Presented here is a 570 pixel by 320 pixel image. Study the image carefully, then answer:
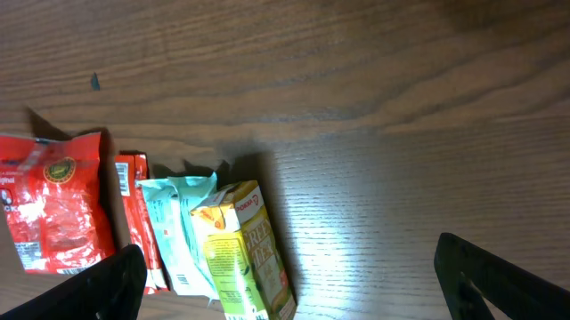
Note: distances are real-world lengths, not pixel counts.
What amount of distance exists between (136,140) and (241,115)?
4.48 inches

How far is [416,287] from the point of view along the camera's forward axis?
0.785 feet

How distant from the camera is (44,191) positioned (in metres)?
0.27

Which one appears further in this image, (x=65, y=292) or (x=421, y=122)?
(x=421, y=122)

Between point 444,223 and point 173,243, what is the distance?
0.23 metres

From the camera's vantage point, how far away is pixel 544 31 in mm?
179

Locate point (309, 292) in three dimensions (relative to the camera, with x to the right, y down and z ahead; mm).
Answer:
(25, 124, 267)

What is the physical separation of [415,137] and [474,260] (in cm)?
15.1

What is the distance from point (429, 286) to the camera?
0.776 ft

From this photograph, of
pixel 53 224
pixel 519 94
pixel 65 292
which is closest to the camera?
pixel 65 292

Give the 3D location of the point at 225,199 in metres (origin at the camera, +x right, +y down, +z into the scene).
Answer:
(-0.042, 0.030, 0.213)

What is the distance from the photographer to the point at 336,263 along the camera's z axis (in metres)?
0.25

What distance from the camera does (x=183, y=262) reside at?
0.26m

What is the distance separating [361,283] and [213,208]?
146 millimetres

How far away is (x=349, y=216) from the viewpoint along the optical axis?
0.24m

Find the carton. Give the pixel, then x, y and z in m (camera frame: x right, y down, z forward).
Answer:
(240, 258), at (-0.030, 0.073, 0.212)

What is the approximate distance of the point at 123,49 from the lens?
260 mm

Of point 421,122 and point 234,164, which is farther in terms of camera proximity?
point 234,164
